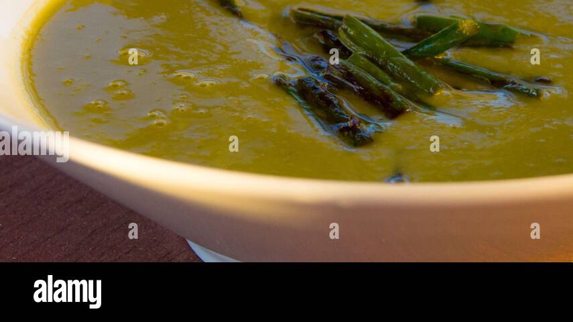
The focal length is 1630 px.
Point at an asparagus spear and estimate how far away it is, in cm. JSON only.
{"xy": [372, 23], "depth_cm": 38.2}
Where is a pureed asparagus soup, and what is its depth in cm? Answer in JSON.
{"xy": [400, 54], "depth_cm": 36.1}
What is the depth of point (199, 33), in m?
0.374
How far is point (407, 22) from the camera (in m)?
0.383
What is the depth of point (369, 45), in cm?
36.6
